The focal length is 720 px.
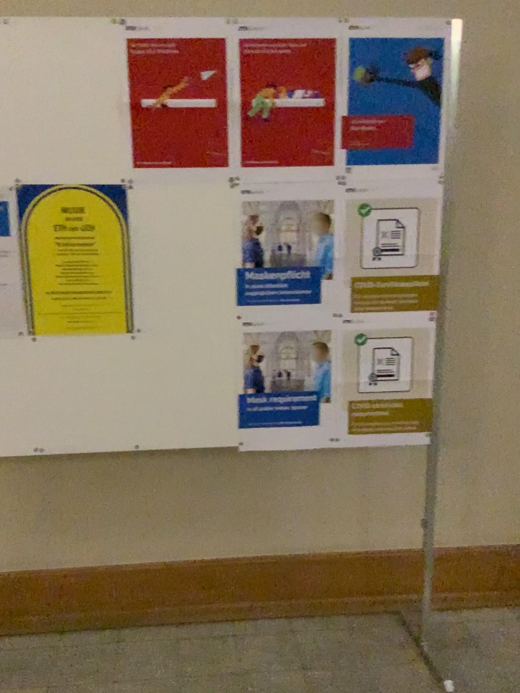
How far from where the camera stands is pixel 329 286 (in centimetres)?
211

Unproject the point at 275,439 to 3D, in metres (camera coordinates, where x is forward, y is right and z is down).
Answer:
(2.20, 0.04, 0.28)

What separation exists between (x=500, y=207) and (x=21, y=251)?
1.52 metres

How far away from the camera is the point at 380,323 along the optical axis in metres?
2.15

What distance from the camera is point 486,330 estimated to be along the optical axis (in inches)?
98.0

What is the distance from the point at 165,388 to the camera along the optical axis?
2.13 meters

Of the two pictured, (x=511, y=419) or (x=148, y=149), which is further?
(x=511, y=419)

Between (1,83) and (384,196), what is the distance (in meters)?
1.08

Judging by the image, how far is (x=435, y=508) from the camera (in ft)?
8.57

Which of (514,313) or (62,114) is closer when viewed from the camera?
(62,114)

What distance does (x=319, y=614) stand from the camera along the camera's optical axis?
2571 millimetres

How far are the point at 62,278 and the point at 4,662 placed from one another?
50.3 inches

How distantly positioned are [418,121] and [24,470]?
1665 millimetres

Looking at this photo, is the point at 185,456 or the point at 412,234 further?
the point at 185,456

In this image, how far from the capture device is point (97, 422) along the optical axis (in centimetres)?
213

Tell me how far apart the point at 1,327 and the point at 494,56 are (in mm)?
1717

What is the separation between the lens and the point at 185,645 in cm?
240

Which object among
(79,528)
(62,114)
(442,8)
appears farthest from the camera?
(79,528)

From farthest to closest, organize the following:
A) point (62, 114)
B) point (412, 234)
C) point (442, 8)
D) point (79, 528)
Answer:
point (79, 528), point (442, 8), point (412, 234), point (62, 114)

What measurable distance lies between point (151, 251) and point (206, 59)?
1.75 ft

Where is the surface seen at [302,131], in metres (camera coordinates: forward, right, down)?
(2.01, 0.12, -0.59)

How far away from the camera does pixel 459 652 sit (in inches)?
93.3

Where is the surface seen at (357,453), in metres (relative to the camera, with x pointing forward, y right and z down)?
(2.50, 0.33, 0.37)
